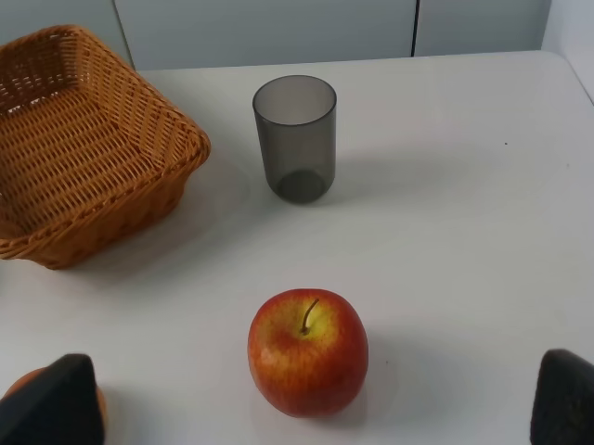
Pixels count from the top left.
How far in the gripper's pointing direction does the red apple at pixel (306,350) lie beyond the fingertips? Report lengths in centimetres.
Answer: Roughly 18.3 cm.
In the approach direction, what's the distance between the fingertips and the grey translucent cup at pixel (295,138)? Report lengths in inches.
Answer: Roughly 13.5 in.
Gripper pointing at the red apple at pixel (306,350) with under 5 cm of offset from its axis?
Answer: no
